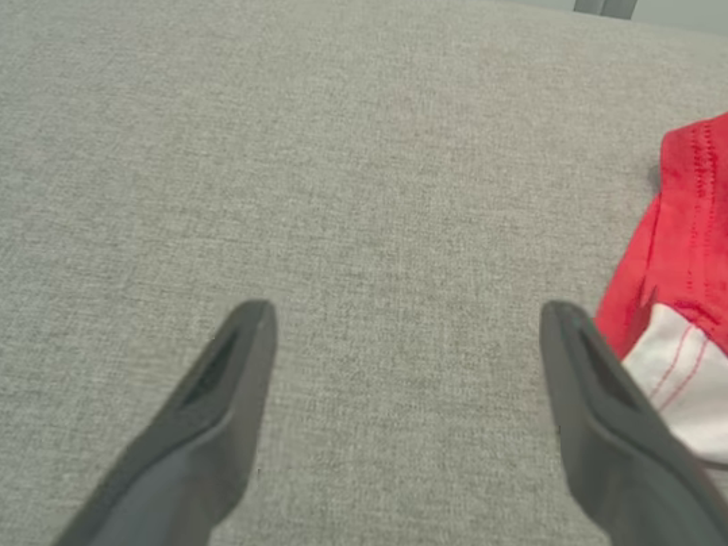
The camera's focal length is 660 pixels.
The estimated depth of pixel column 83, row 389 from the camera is 175 millimetres.
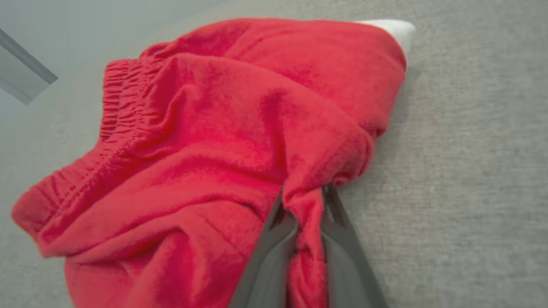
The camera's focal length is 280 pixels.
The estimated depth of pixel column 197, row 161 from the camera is 119 millimetres.
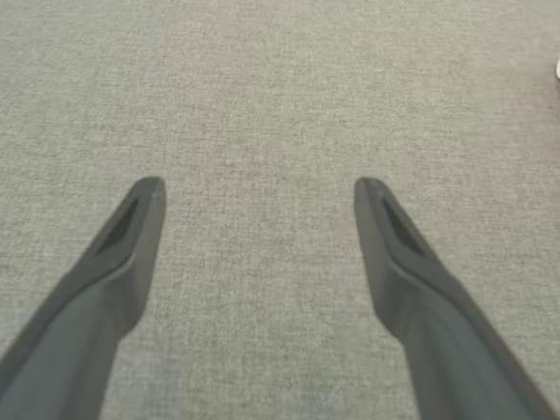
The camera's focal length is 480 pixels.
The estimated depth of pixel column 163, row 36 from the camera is 266 millimetres.
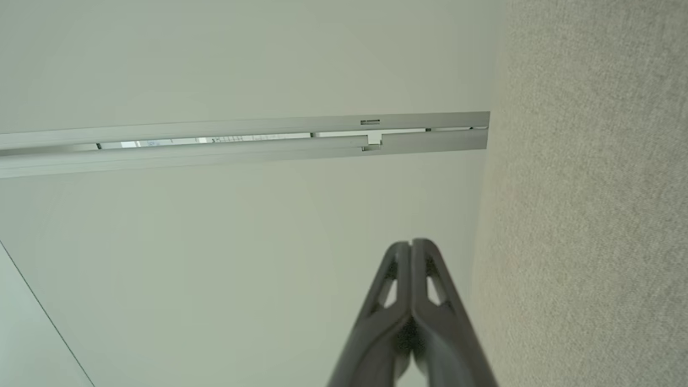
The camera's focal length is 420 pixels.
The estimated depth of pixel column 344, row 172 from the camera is 788 millimetres.
